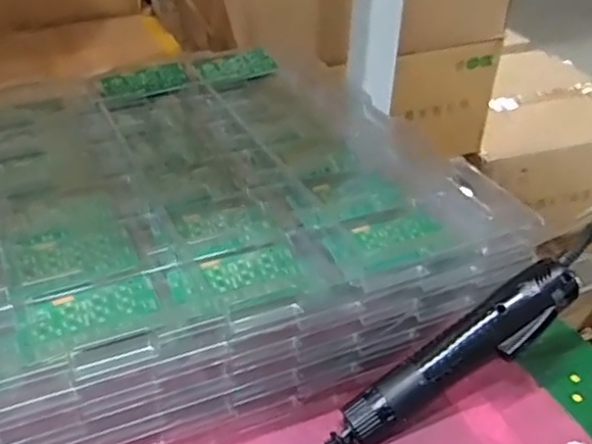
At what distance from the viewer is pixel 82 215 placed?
54.5cm

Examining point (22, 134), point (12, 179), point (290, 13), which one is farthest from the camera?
point (290, 13)

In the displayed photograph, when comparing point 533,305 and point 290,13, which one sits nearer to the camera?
point 533,305

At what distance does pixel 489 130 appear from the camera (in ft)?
6.050

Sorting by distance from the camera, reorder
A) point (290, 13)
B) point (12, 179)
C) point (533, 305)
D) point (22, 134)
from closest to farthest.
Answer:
point (533, 305) < point (12, 179) < point (22, 134) < point (290, 13)

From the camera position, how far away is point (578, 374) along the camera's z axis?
0.560 metres

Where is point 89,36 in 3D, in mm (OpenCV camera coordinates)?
(-479, -428, 1508)

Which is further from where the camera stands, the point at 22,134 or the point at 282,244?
the point at 22,134

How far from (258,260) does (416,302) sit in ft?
0.399

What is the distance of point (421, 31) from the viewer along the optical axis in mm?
1615

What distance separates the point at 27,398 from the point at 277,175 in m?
0.292

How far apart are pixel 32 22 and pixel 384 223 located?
1.226 meters

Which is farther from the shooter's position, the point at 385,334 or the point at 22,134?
the point at 22,134

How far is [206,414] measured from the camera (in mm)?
464

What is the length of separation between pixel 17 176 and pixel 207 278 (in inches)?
8.58

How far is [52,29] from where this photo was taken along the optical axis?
151.0 centimetres

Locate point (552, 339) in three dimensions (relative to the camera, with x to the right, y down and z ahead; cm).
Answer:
(21.7, 10.0, 58.2)

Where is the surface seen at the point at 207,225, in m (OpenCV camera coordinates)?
(-0.073, 0.002, 0.538)

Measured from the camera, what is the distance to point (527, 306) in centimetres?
49.4

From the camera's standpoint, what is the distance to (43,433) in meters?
0.405

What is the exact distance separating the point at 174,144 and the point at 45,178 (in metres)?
0.126

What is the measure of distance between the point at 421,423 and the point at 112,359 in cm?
23.8

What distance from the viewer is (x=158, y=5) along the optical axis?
1624mm
